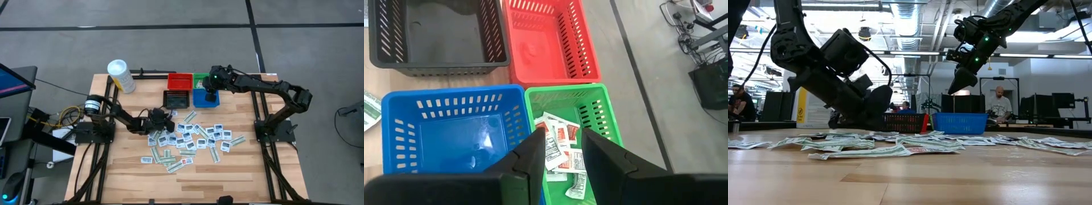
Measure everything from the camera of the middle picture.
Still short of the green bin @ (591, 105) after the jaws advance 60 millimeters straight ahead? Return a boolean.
True
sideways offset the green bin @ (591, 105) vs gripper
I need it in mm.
Right 52 millimeters
